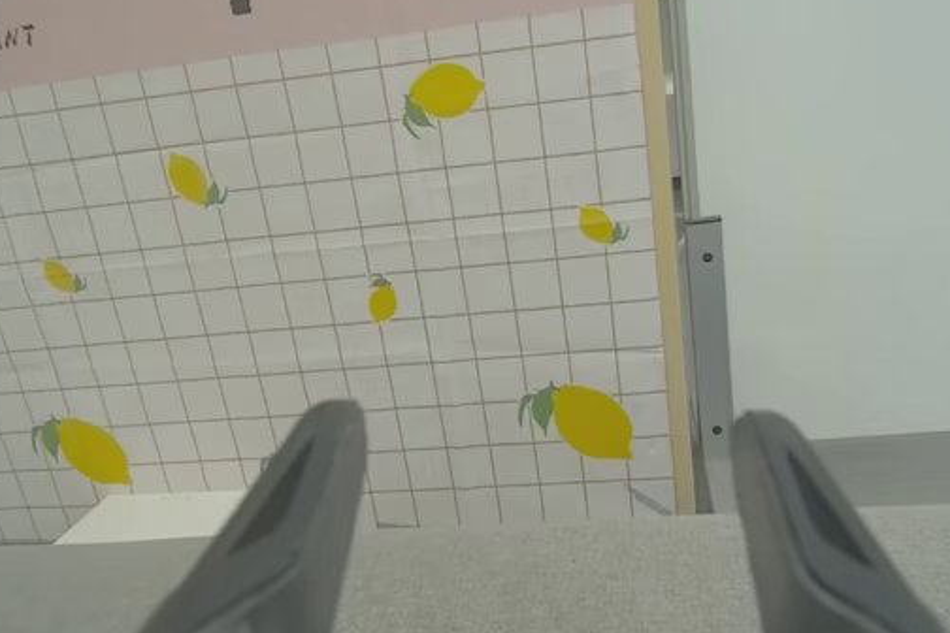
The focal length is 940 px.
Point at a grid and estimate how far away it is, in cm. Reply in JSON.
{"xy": [217, 328], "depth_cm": 102.5}
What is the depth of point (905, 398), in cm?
110.5
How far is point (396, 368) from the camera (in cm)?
100.8
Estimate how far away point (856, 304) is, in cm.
107.5
